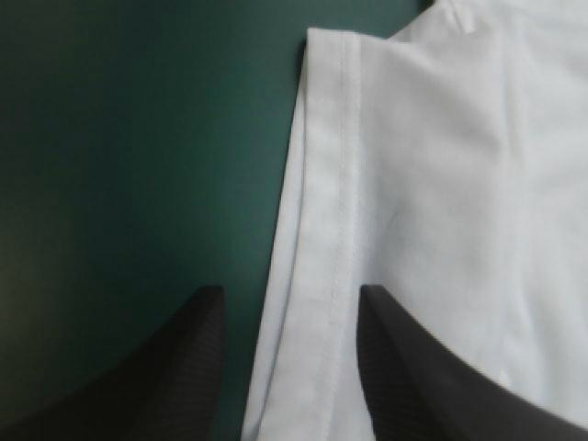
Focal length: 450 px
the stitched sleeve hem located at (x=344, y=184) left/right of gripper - right
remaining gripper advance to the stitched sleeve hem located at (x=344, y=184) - 71 millimeters
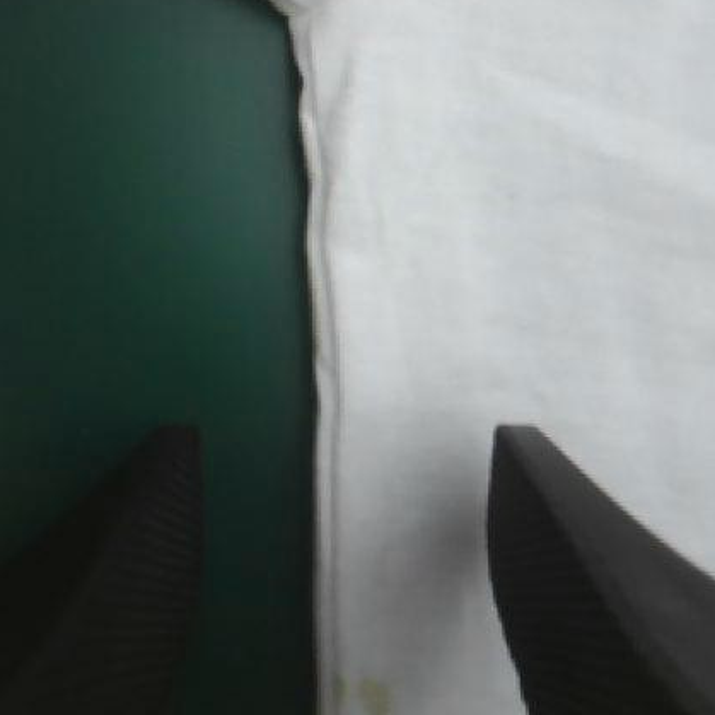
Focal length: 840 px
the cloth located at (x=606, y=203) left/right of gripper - right
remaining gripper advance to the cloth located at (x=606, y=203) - 26 millimeters
